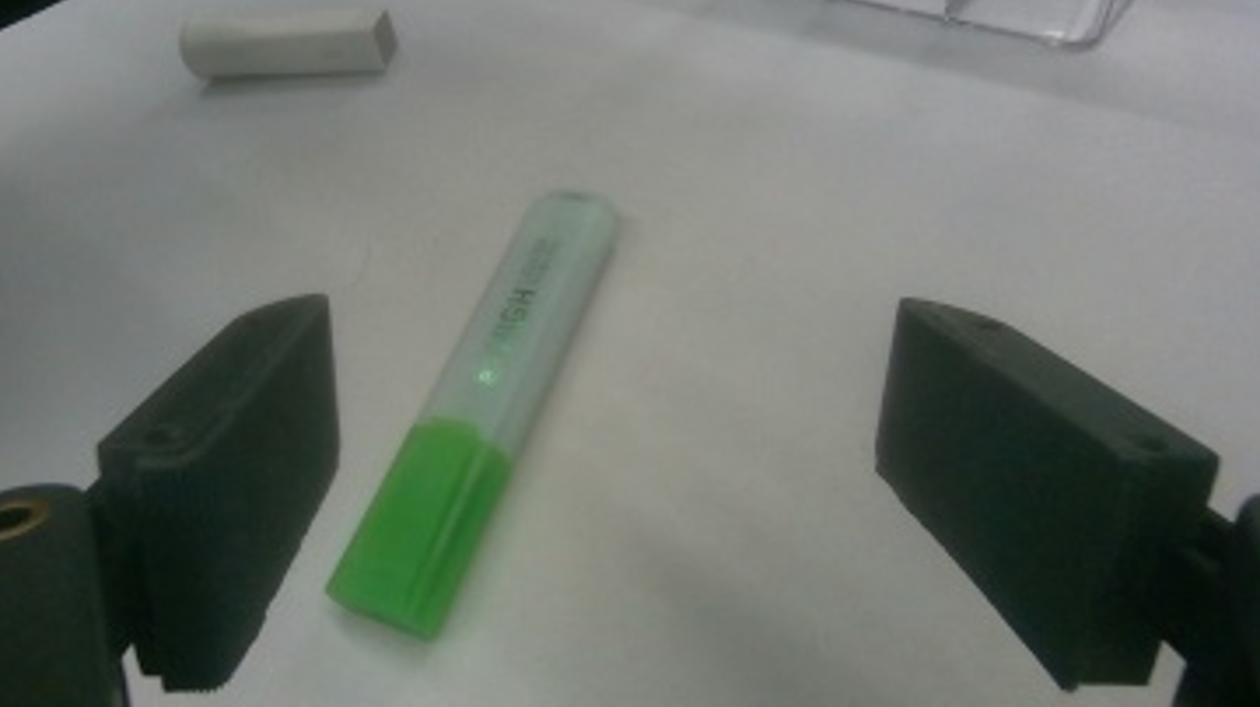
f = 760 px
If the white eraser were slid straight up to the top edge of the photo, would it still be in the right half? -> no
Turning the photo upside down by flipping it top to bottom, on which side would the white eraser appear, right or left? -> left
